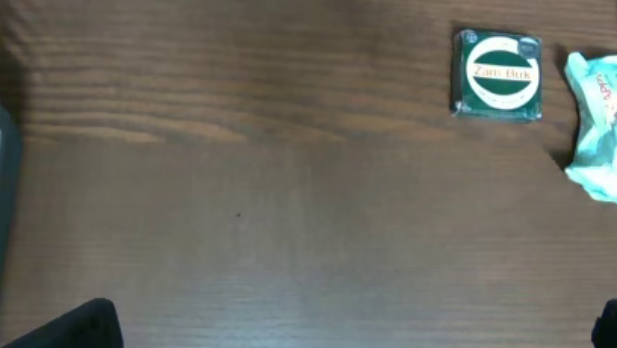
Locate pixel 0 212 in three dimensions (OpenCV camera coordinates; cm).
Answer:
(-20.2, 2.5, 34.4)

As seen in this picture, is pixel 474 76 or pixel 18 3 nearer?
pixel 474 76

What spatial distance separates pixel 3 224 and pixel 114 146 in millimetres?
87

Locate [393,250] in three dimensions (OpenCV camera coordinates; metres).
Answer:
(0.064, 0.056, 0.359)

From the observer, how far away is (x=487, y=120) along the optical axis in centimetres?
37.1

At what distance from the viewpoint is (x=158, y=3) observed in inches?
14.99

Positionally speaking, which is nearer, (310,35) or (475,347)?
(475,347)

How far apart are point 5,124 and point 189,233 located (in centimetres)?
13.9

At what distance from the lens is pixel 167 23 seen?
0.379 metres

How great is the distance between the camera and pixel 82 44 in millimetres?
376

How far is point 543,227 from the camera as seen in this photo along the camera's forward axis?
36.2cm

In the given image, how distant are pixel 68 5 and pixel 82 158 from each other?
0.118 metres

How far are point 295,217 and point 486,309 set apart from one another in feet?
0.511

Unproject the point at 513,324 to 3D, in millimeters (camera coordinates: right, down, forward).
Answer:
(152, 111, 353)

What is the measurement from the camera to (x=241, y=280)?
356mm

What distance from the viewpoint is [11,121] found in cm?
35.8

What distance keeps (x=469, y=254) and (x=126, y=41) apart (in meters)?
0.302

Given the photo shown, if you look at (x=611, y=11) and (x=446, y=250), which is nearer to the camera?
(x=446, y=250)

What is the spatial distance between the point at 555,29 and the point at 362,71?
16.6cm

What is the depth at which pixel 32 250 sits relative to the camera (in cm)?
35.7

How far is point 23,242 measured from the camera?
1.175 ft
